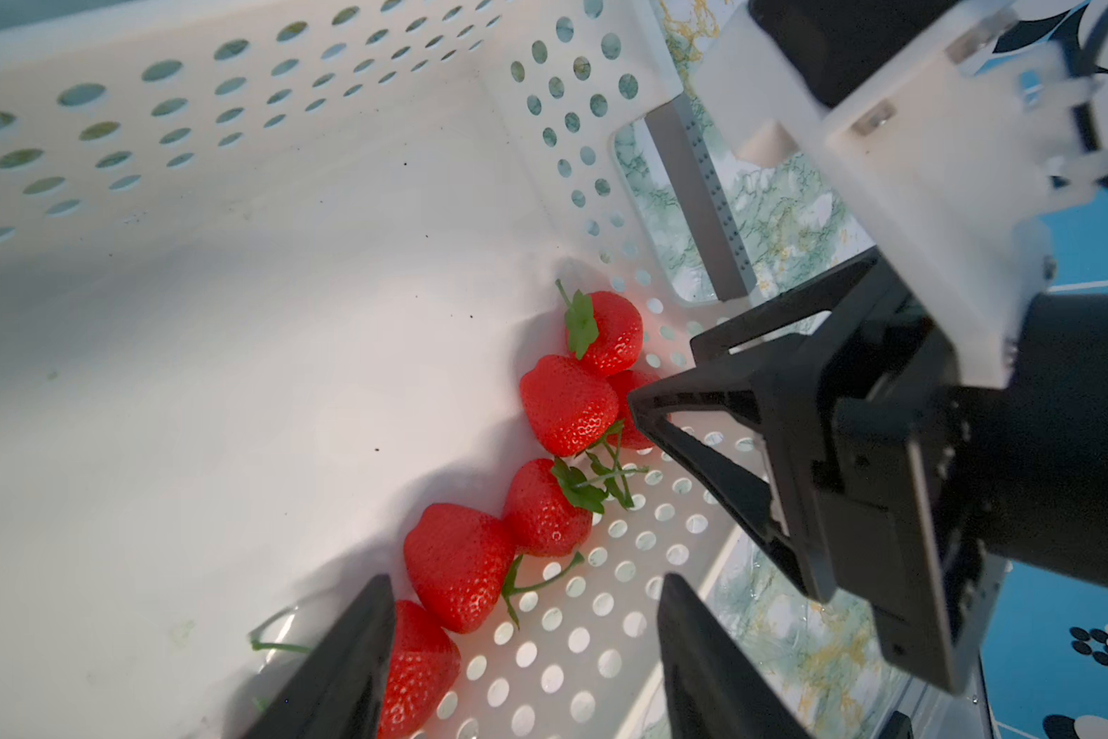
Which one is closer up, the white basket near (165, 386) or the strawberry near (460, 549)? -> The white basket.
